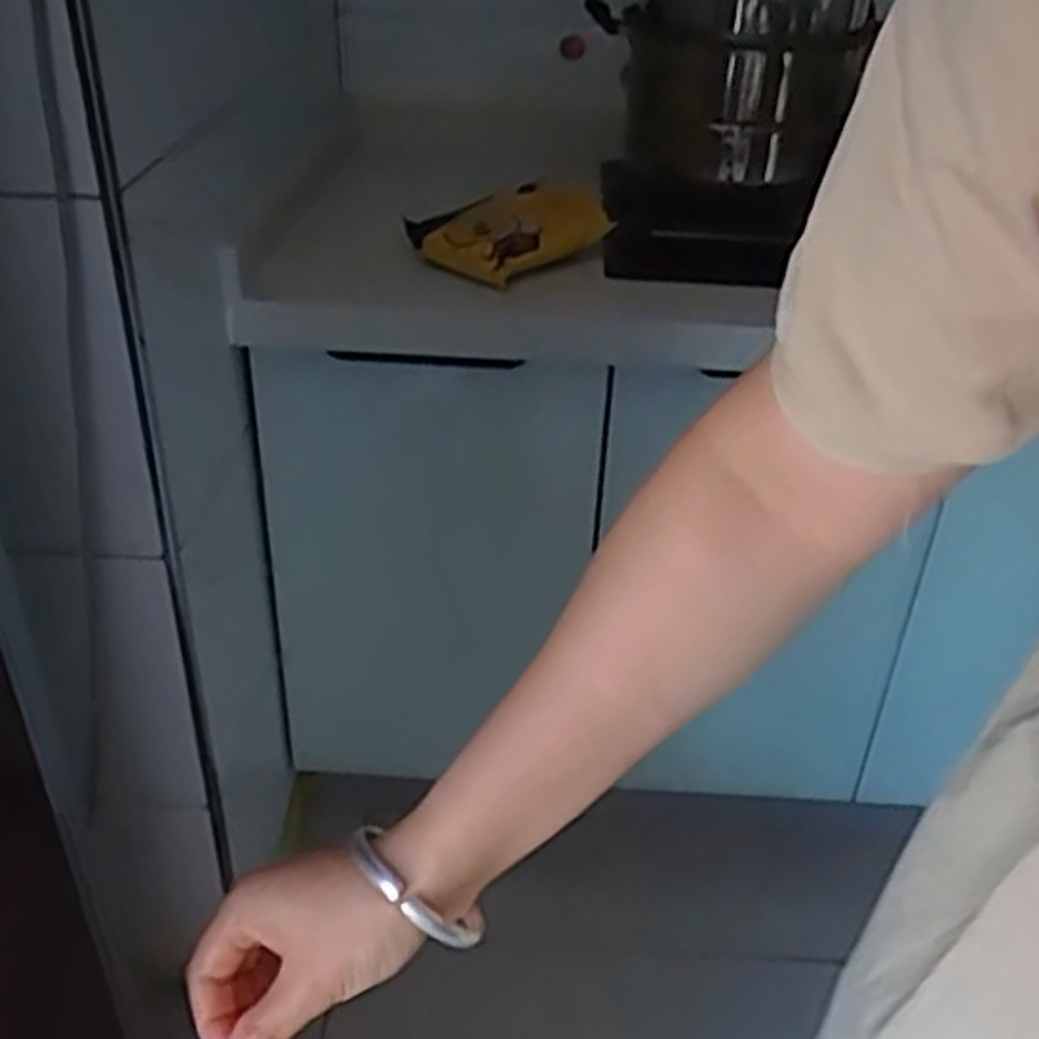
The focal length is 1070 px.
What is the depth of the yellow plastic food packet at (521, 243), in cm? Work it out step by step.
Edges: (422, 258), (602, 202)
Physical span ≈ 18.7 cm
Span in the image = sqrt((602 - 422)^2 + (258 - 202)^2) = 189 px
Depth = focal length * physical span / span in the image = 1070 * 18.7 / 189 = 105.9 cm
